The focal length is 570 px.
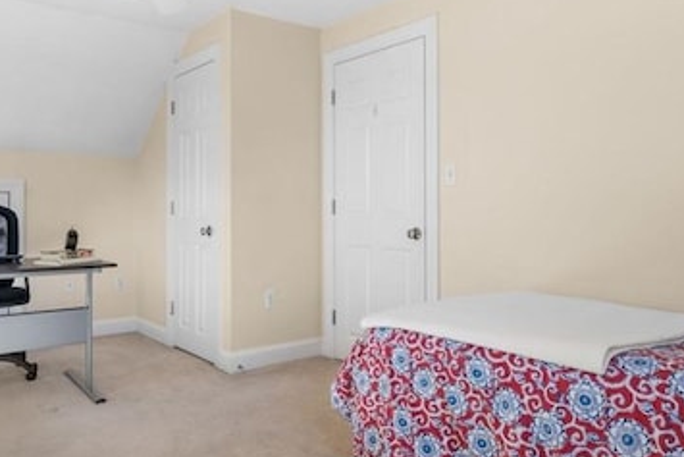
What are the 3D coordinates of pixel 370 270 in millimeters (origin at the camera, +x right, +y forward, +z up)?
(166, 3719, -265)

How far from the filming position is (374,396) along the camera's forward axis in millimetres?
2152

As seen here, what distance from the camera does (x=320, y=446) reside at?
102 inches

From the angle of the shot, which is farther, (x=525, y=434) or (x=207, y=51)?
(x=207, y=51)

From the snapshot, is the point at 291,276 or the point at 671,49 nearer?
the point at 671,49

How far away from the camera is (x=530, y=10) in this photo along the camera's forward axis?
289cm

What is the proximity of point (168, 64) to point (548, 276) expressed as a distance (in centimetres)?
305

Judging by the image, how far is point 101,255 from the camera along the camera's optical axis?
15.0 feet

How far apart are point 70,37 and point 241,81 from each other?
1.26 m

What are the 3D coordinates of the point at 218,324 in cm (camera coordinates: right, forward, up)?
(-84, 374, -64)

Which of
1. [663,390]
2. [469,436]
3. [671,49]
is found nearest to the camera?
[663,390]

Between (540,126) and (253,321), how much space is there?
208cm

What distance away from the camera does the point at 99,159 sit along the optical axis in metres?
4.54

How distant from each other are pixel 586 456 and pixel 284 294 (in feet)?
8.12

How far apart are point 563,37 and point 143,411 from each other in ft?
9.13

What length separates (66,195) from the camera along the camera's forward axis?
14.3 ft

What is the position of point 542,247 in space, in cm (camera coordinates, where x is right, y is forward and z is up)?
(95, 290, -9)

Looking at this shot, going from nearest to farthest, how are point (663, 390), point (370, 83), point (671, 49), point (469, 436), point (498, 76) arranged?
point (663, 390)
point (469, 436)
point (671, 49)
point (498, 76)
point (370, 83)

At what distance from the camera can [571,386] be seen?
5.55ft

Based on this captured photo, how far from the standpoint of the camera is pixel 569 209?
279cm

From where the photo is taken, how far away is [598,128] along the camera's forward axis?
269cm

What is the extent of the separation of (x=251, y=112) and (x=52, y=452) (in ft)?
7.44

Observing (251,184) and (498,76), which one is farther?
(251,184)
